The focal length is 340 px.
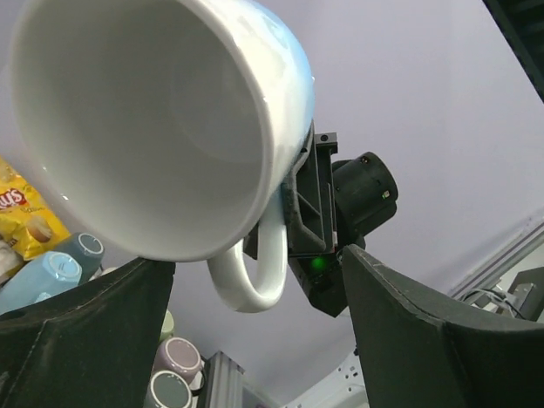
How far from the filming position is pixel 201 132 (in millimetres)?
152

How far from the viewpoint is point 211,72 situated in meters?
0.146

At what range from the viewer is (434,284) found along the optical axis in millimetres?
823

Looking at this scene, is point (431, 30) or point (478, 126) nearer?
point (431, 30)

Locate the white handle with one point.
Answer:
(252,278)

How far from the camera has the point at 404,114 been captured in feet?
2.306

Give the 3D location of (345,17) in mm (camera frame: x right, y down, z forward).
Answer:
(139, -353, 644)

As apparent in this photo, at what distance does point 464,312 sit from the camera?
0.244 feet

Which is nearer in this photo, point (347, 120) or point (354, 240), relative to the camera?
point (354, 240)

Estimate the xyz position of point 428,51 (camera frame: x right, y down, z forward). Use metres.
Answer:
(0.307, -0.301, 0.668)

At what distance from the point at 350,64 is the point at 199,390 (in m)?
0.745

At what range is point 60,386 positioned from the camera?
69mm

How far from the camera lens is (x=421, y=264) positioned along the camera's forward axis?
0.805 meters

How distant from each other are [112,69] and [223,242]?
0.079 m

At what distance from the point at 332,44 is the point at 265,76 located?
0.641 meters

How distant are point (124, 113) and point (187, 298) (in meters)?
0.733

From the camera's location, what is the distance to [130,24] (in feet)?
0.393

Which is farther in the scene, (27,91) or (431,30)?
(431,30)
